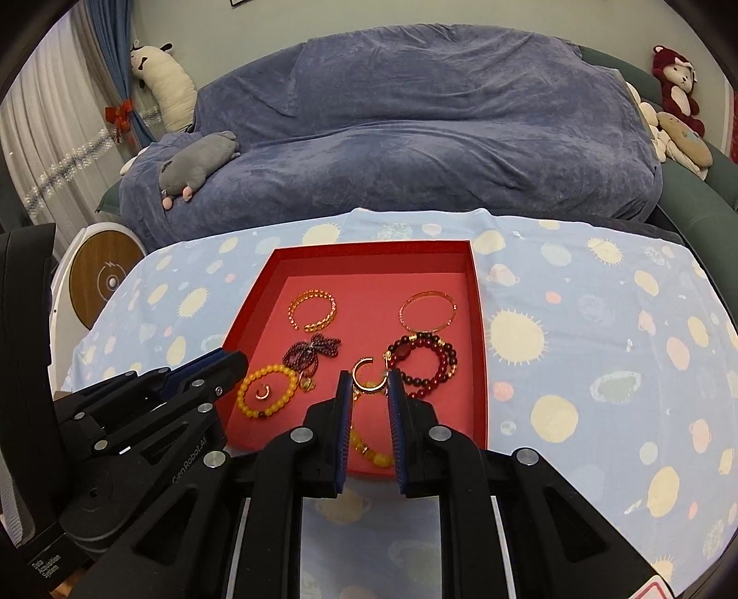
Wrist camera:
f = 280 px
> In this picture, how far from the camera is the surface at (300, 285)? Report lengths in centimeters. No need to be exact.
Close to 36 cm.
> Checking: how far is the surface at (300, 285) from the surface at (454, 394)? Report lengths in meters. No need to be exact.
Approximately 0.23 m.
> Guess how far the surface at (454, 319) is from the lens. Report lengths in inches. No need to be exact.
It's 11 in away.
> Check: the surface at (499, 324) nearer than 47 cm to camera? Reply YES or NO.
YES
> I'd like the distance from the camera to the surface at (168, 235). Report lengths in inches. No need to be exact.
38 in or so.
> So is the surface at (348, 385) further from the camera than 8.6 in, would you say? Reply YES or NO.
NO
